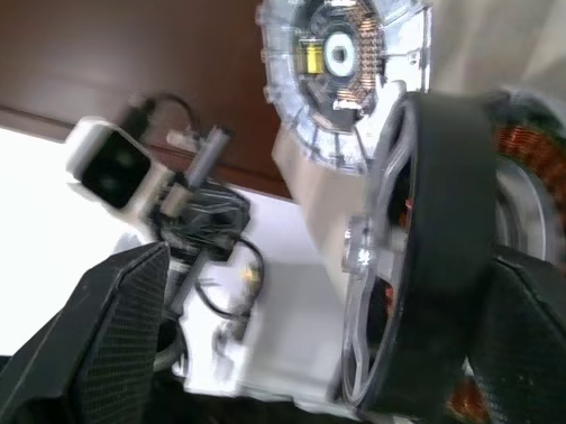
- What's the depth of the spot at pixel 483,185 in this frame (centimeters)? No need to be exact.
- Maybe 9 cm.
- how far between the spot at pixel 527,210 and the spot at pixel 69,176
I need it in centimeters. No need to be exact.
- Just about 24 cm.
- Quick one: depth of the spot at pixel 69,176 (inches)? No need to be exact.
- About 10 in.
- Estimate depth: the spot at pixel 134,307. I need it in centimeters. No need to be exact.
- Maybe 8 cm.
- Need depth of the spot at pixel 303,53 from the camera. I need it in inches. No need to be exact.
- Estimated at 8 in.
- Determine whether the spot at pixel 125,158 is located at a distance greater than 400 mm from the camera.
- nope
